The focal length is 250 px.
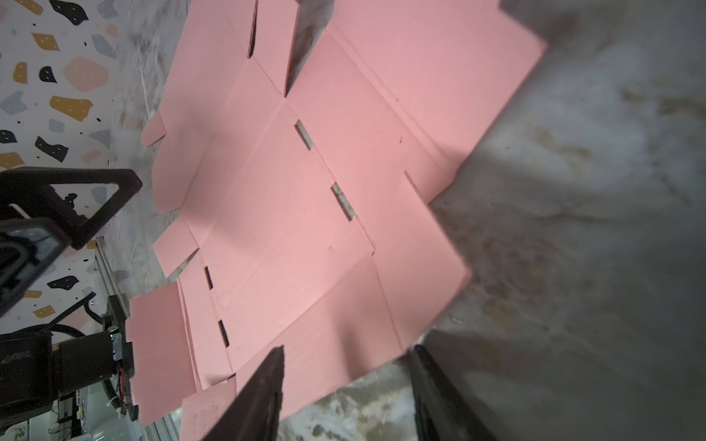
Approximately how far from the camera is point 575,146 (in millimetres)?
69

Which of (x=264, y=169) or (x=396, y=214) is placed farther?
(x=264, y=169)

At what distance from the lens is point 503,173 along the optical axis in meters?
0.079

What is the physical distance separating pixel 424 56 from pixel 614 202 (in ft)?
0.223

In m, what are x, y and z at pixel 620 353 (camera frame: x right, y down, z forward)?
(0.070, 0.033, 0.064)

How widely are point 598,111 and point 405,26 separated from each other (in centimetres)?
6.4

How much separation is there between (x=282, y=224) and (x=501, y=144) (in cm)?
10.8

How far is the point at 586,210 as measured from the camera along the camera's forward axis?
0.222 feet

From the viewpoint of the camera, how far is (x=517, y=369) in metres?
0.077

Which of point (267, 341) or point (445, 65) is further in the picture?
point (267, 341)

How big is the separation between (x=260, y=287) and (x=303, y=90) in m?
0.110

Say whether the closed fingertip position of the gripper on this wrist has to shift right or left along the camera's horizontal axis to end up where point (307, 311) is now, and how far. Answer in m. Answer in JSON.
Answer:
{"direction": "left", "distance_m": 0.019}

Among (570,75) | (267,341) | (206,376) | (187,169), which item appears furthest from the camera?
(187,169)

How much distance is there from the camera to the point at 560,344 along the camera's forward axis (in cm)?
7.1

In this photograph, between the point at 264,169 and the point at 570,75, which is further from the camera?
the point at 264,169

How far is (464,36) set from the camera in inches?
3.08

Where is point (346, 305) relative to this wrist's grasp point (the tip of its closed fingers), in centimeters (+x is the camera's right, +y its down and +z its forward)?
(0.1, -1.3, 1.7)

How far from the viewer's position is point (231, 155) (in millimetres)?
177

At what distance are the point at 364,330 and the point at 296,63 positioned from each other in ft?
0.438

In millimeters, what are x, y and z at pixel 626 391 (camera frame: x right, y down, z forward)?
(71, 41, 63)

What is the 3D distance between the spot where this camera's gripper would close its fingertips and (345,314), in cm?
2.0

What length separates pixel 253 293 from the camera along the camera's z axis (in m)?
0.159

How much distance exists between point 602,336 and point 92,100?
0.752 m

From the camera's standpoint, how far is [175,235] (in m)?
0.238

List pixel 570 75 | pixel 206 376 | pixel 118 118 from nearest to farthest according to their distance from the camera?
pixel 570 75 → pixel 206 376 → pixel 118 118

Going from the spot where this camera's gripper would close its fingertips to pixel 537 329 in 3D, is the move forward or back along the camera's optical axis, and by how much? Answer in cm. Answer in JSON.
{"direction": "back", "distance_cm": 2.0}

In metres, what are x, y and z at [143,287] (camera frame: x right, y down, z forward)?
(-0.268, 0.086, 0.326)
